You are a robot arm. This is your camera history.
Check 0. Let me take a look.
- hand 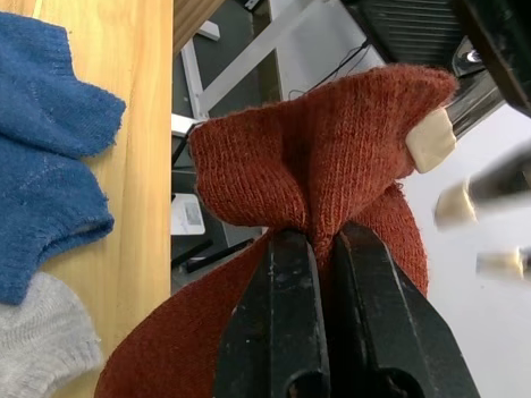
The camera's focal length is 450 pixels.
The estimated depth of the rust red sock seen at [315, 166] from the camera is 9.4cm.
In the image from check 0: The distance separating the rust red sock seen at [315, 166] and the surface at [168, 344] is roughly 5.4cm.
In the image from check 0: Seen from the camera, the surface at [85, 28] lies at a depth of 33.4cm.
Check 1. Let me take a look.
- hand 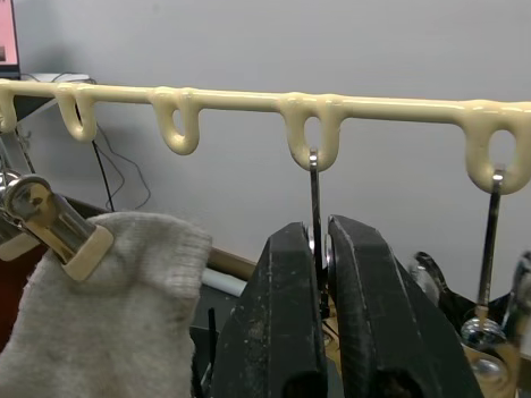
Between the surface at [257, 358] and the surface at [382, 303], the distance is 2.1cm.
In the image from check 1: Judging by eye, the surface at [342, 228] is 9.1cm from the camera.
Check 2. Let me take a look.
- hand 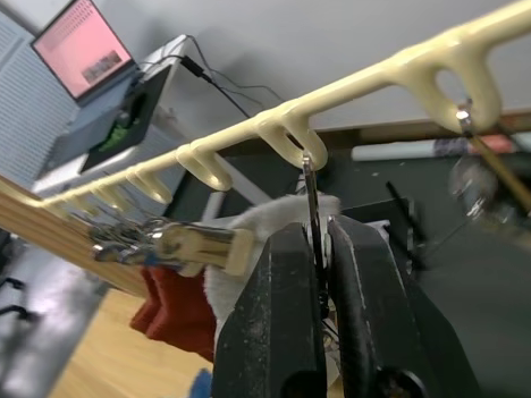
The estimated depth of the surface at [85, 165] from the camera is 118.9cm.
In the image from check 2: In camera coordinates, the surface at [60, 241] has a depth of 47.7cm.
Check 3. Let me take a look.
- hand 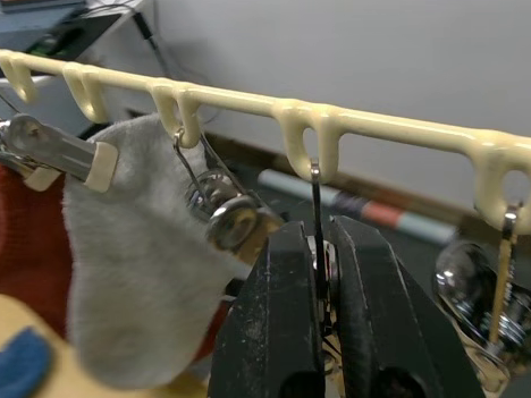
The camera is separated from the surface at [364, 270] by 7.5cm.
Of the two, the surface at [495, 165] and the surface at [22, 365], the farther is the surface at [22, 365].
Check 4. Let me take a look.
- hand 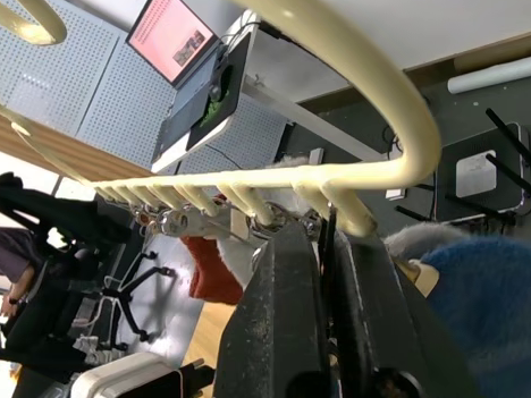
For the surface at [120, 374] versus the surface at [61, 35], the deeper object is the surface at [120, 374].
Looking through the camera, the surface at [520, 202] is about 105.0cm away.
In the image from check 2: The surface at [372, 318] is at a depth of 6.5cm.
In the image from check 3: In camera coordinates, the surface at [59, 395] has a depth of 36.5cm.
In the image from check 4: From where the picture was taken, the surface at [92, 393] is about 18.4cm away.
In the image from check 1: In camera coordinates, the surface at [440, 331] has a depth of 6.5cm.
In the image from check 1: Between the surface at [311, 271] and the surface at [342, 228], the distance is 1.8cm.
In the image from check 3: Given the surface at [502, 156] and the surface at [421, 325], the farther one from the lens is the surface at [502, 156].
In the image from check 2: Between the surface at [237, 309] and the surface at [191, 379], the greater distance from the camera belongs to the surface at [191, 379].
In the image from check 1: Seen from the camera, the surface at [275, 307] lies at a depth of 6.9cm.
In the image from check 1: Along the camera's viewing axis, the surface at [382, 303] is 6.8cm out.
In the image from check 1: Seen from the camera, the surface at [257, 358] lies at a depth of 6.3cm.
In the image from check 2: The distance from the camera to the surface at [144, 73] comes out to 127.9cm.
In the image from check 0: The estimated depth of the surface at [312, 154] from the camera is 9.6cm.
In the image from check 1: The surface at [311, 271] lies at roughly 7.6cm from the camera.
